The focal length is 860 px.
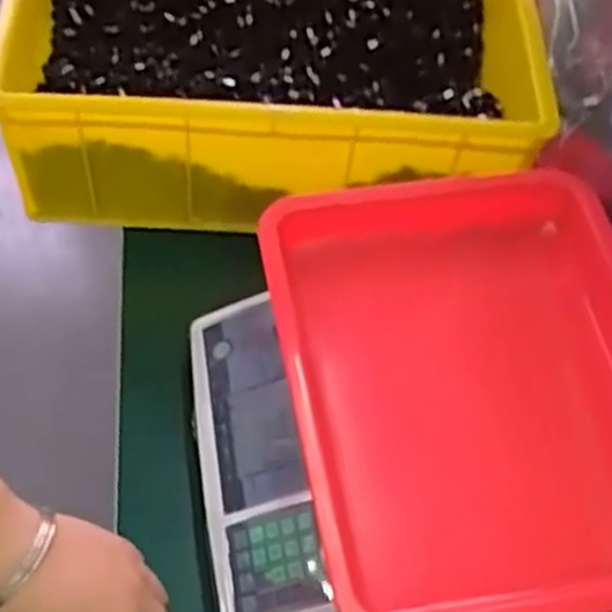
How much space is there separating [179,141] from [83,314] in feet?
4.315

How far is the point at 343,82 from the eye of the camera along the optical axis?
0.900m

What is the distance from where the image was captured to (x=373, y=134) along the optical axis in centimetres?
73.9

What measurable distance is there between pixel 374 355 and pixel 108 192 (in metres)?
0.306

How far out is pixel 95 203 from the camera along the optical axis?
80.7 cm

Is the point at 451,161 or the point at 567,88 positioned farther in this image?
the point at 567,88

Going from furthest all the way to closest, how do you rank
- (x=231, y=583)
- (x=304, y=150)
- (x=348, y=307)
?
1. (x=304, y=150)
2. (x=348, y=307)
3. (x=231, y=583)

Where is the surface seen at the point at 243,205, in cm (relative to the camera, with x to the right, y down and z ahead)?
(-5.9, -9.3, 80.6)

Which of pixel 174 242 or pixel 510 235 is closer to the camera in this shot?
pixel 510 235

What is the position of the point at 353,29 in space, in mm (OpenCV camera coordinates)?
(47, -284, 913)

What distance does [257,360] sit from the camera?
68.0 cm

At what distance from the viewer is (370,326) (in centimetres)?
67.3

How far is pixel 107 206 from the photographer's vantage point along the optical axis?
813mm

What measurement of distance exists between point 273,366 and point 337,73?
0.367 meters

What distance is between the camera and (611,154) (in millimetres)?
848

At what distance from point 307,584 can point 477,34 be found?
613 millimetres

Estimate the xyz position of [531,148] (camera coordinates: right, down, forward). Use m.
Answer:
(0.189, -0.132, 0.751)

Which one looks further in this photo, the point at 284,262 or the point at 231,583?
the point at 284,262

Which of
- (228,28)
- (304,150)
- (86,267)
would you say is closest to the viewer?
(304,150)

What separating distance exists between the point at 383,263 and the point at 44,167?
32.2 centimetres

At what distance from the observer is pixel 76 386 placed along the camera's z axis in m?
2.028

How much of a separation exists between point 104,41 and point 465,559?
606 millimetres

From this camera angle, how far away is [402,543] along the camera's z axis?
0.609 m
